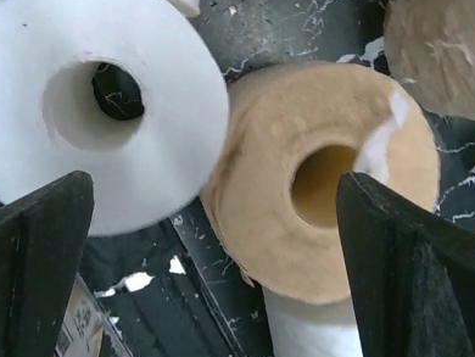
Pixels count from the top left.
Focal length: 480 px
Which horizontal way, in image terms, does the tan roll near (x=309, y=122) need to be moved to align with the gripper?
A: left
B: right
A: left
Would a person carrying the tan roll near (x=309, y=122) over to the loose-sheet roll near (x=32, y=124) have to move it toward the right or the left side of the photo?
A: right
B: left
B: left
